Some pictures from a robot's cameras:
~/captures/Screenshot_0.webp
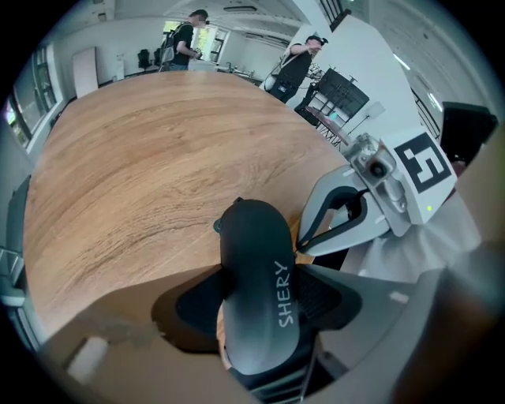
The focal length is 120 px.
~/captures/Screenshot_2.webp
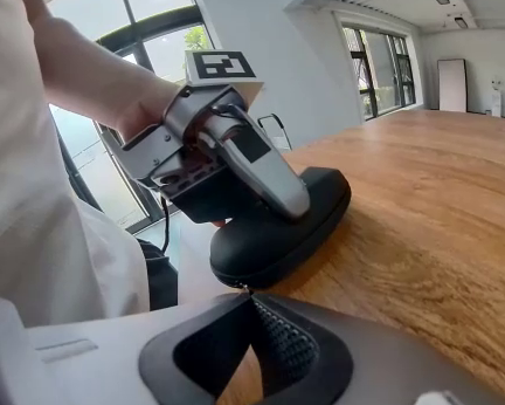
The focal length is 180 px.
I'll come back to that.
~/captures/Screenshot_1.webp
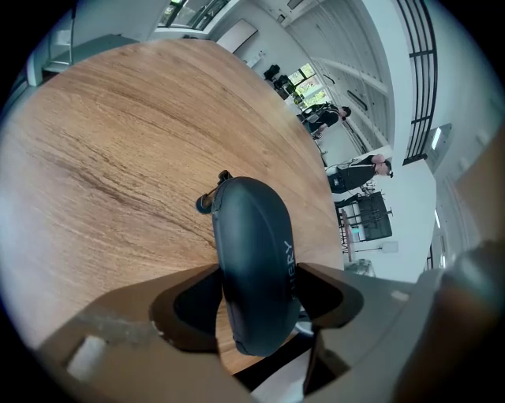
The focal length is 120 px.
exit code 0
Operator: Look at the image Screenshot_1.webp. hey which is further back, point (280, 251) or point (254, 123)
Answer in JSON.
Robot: {"value": "point (254, 123)"}
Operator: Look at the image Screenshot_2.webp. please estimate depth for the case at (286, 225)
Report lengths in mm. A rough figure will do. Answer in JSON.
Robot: {"value_mm": 124}
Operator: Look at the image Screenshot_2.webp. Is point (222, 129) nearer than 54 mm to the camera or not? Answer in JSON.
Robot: {"value": false}
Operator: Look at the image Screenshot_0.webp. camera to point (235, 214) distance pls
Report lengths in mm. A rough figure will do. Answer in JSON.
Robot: {"value_mm": 94}
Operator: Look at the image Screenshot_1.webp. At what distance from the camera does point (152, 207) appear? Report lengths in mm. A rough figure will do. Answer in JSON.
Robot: {"value_mm": 77}
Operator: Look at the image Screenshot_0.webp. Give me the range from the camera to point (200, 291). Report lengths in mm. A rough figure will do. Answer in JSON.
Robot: {"value_mm": 53}
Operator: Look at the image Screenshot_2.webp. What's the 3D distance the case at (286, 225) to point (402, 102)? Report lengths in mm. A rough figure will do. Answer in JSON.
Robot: {"value_mm": 5569}
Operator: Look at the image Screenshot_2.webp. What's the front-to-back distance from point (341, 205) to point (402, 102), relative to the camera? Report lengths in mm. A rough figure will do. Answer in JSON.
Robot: {"value_mm": 3199}
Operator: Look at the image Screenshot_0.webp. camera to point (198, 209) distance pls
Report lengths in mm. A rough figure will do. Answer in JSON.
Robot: {"value_mm": 136}
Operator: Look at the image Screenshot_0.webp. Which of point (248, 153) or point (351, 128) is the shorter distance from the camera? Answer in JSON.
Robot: {"value": "point (248, 153)"}
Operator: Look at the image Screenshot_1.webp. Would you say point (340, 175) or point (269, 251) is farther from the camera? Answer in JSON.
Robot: {"value": "point (340, 175)"}
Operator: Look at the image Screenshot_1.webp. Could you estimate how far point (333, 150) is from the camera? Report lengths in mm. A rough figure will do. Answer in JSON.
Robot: {"value_mm": 3682}
